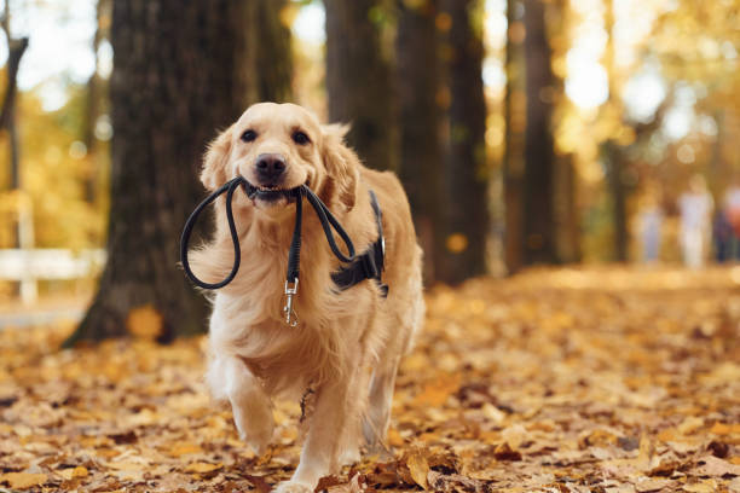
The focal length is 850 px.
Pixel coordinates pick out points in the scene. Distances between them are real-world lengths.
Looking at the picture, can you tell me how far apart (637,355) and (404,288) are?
283 cm

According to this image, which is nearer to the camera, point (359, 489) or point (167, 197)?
point (359, 489)

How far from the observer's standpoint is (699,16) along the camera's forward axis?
1054 cm

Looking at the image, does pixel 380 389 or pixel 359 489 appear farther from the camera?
pixel 380 389

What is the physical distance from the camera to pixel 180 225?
7.02 m

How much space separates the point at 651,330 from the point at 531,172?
11.4 m

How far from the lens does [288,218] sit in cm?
322

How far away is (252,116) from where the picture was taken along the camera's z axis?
325 cm

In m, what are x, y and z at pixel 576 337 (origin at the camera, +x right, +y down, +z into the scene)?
(1.84, 0.81, 7.54)

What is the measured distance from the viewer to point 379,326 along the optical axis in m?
3.70

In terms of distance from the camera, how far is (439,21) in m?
14.1

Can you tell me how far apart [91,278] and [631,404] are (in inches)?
634

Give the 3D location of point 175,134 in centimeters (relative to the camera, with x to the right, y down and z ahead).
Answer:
(-161, -93, 699)

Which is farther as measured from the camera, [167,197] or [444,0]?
[444,0]

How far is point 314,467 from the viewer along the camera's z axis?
3.27 meters

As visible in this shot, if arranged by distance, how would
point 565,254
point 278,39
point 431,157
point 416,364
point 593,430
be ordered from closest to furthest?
point 593,430, point 416,364, point 278,39, point 431,157, point 565,254

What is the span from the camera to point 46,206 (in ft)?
77.4

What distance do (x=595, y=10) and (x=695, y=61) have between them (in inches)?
119

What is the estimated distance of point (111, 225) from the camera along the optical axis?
23.3 ft

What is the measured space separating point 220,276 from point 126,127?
4.05 m

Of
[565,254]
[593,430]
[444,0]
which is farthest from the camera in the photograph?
[565,254]

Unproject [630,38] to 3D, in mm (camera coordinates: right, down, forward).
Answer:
(6835, -5471, 22172)

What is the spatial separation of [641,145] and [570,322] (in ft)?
92.4
